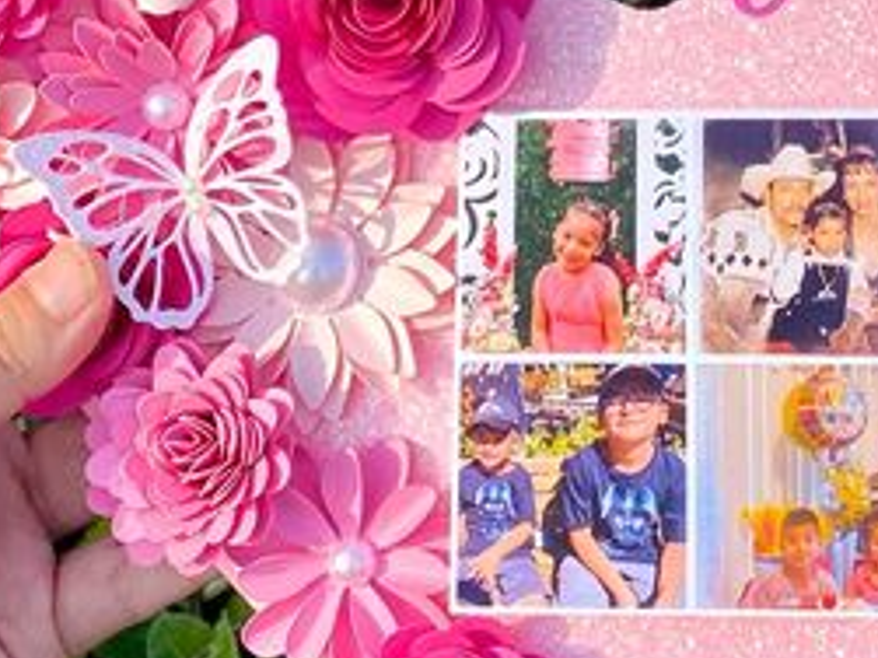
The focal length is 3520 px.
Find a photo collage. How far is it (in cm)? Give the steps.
Pixel: (701, 365)
Edge pixels: (634, 117), (771, 610)
Size in the image = √((771 − 634)² + (610 − 117)²) = 512 px
Physical size ≈ 8.3 cm
Distance = focal length × physical size / size in the image = 3520 × 8.3 / 512 = 57.1 cm
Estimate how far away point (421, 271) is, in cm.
57.4
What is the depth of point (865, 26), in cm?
57.7
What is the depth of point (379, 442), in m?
0.574
